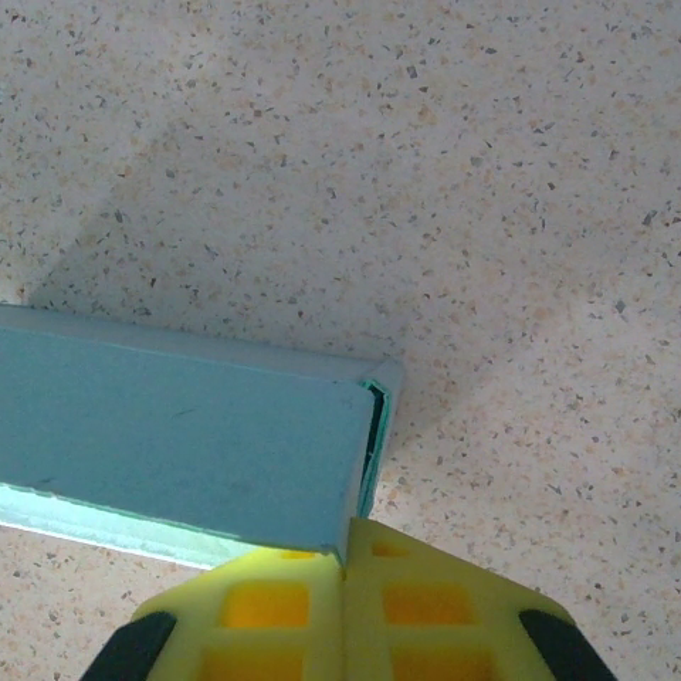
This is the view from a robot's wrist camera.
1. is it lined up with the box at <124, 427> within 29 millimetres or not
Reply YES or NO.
NO
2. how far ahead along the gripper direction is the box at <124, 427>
0.5 centimetres
